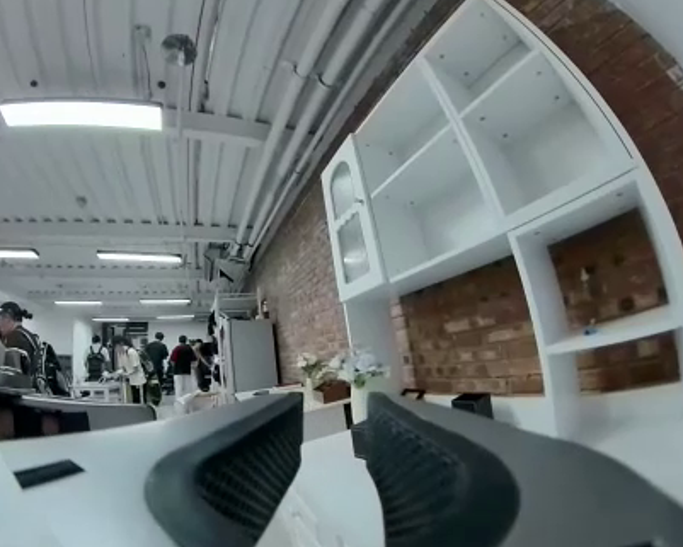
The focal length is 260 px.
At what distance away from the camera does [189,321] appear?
166.88 inches

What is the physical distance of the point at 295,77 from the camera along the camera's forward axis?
119.2 cm

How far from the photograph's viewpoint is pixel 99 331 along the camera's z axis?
3479 millimetres

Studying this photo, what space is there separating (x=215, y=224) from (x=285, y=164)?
1.835 m

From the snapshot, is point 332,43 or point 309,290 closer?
point 332,43

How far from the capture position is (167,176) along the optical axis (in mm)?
2207

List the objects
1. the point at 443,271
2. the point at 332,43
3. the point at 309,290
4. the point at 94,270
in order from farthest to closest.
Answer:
the point at 94,270, the point at 309,290, the point at 332,43, the point at 443,271

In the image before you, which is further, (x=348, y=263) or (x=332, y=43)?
(x=332, y=43)

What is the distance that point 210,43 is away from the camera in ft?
3.801

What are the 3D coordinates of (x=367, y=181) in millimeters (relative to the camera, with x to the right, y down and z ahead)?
(95, -337, 911)

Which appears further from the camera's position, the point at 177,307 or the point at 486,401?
the point at 177,307

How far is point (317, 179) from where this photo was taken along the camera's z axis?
199.4 centimetres

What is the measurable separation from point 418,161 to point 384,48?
39.80 inches

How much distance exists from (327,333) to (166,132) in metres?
1.870

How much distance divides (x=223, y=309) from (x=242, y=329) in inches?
29.81

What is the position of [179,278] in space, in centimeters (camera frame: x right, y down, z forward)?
(-273.4, 9.1, 390.9)

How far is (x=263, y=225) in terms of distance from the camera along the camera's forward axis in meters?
2.759

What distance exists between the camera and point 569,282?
0.579m

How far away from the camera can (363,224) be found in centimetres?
88.9

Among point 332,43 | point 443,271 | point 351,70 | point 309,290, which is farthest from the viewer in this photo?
point 309,290

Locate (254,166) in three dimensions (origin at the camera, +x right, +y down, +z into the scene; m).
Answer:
(-0.845, -1.054, 2.331)

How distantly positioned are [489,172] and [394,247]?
40.3 cm

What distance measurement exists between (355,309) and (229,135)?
1608mm
